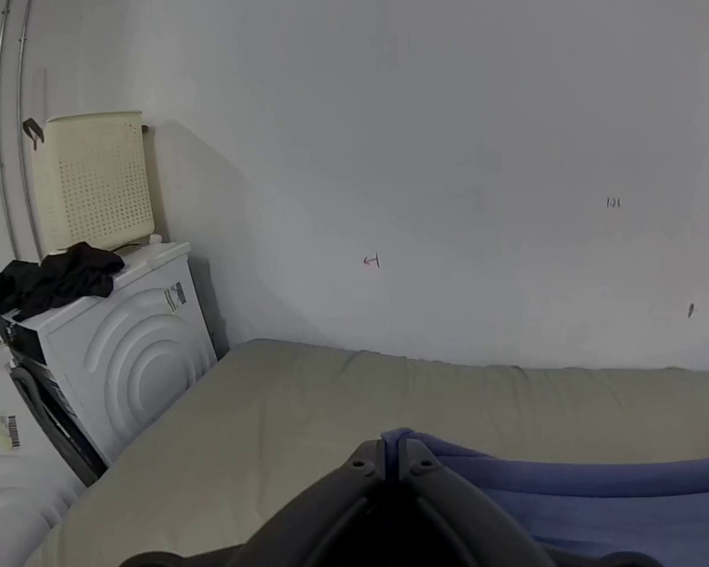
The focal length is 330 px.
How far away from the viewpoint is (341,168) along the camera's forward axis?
890 millimetres

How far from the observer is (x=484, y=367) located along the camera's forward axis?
0.86 m

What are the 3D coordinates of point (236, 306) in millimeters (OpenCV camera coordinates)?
(-450, 84, 1228)

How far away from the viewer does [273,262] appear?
1089mm

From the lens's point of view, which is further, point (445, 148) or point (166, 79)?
point (166, 79)

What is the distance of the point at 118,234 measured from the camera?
0.97 metres

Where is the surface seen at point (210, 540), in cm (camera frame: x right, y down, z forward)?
(-27.2, 44.9, 44.6)

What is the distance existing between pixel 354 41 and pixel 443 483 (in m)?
0.97

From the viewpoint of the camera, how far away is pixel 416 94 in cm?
74.9

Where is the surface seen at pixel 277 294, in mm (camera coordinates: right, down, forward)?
(-263, 35, 1130)

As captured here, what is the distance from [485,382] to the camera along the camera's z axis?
2.623 ft

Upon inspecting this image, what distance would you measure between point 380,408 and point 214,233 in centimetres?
83.4

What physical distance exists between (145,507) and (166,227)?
1.04 metres

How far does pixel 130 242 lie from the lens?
1049mm

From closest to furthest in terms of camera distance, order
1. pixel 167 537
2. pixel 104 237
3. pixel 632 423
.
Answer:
pixel 167 537
pixel 632 423
pixel 104 237

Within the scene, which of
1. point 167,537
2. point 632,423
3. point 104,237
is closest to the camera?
point 167,537

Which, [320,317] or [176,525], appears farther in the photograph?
[320,317]

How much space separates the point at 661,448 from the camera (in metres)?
0.46

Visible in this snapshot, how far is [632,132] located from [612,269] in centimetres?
37.2

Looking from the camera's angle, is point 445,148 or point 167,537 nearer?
point 167,537

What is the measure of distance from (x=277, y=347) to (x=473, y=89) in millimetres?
940

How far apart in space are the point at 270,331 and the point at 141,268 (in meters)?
0.52

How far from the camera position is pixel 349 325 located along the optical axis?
1.07m
